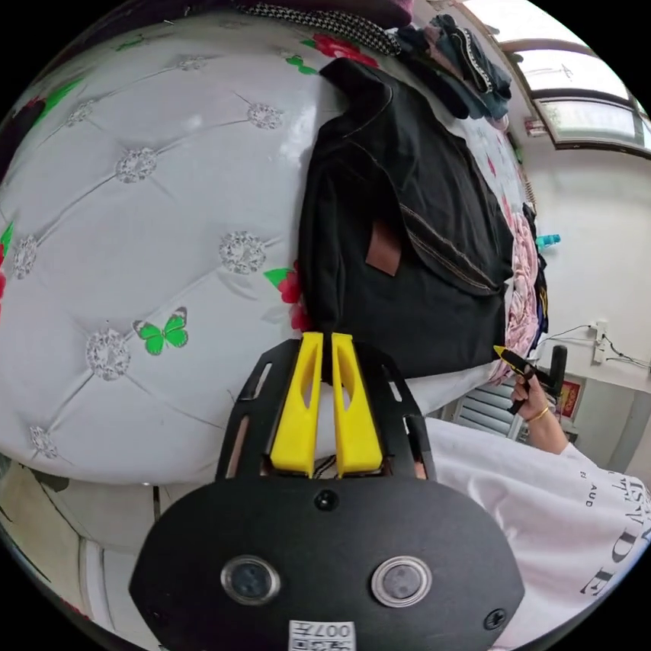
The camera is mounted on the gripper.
Q1. ok so point (192, 365) and point (412, 295), which one is further away from the camera in this shot
[a] point (412, 295)
[b] point (192, 365)
A1. [a]

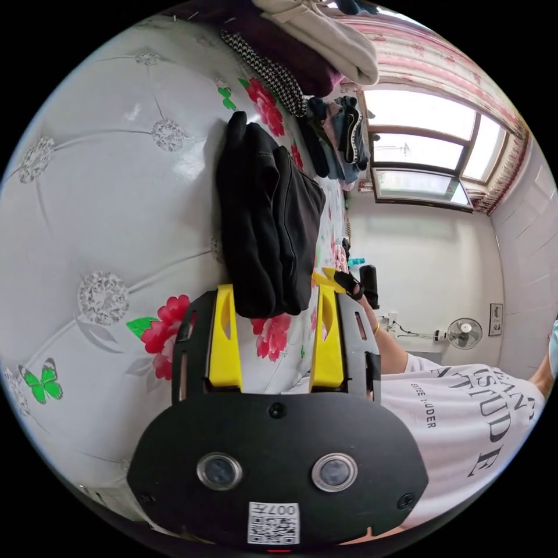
Q2. ok so point (419, 322) and point (346, 217), which one is further away from the camera in this shot
[a] point (346, 217)
[b] point (419, 322)
A2. [a]

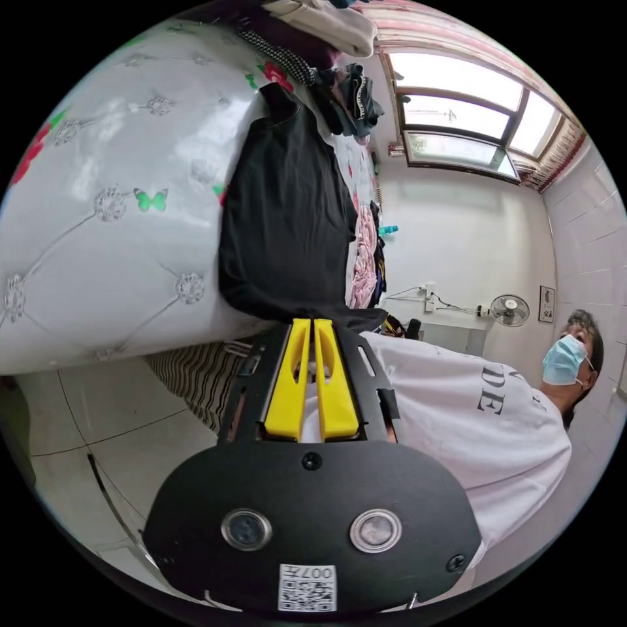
Q3. ok so point (360, 181) and point (422, 210), which one is further away from the camera in this shot
[a] point (422, 210)
[b] point (360, 181)
A3. [a]

